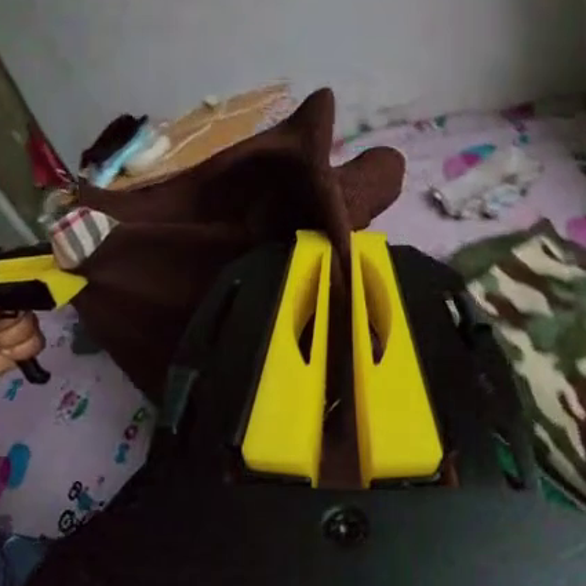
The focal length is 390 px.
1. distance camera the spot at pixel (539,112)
1.007 metres
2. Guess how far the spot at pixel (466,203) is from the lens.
0.834 metres
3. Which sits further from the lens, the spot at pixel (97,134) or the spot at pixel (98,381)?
The spot at pixel (97,134)
